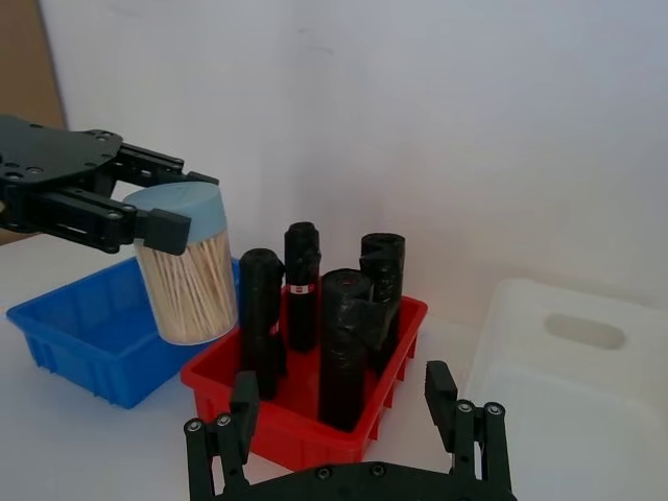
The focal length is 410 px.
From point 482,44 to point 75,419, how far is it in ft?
1.924

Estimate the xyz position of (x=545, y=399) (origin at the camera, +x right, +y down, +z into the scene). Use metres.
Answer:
(0.234, 0.163, 0.448)

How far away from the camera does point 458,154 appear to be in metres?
0.514

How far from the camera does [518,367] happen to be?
1.593 ft

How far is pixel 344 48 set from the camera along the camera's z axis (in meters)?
0.531

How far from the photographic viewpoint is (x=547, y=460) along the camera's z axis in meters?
0.377

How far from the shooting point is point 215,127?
0.667 metres

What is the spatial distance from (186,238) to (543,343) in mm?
436

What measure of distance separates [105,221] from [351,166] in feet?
1.450

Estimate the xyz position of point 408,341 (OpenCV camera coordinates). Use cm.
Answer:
(8.0, 9.6, 43.2)

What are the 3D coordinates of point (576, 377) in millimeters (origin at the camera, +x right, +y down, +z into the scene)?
(279, 145, 466)

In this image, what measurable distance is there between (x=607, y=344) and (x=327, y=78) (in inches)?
18.51

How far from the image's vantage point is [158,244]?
189 millimetres

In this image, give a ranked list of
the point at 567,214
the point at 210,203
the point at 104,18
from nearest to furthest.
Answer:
the point at 210,203 → the point at 567,214 → the point at 104,18

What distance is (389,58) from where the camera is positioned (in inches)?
20.11

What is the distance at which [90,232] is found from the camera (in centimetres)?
17.9

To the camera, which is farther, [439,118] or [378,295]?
[439,118]

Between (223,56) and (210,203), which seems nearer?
(210,203)

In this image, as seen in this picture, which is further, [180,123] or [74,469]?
[180,123]

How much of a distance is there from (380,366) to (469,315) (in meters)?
0.188

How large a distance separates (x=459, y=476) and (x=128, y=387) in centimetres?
38.6

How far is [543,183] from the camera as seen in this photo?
48.2cm

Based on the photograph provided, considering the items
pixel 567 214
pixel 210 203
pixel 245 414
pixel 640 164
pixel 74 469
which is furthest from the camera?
pixel 567 214
